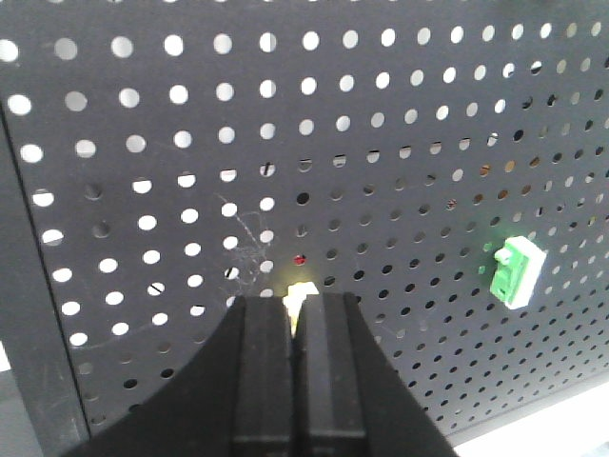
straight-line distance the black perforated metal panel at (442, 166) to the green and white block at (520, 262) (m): 0.075
